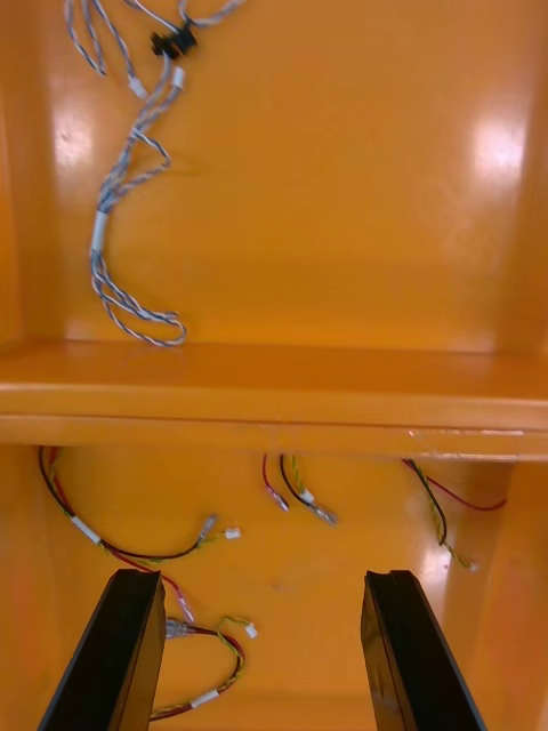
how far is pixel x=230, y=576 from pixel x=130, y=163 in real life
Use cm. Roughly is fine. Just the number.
26

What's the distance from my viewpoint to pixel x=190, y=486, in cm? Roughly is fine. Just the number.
29

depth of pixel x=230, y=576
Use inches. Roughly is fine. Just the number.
12

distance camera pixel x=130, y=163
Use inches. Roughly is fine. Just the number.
9

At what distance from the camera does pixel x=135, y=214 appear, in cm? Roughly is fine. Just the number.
24

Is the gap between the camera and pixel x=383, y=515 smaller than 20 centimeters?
No

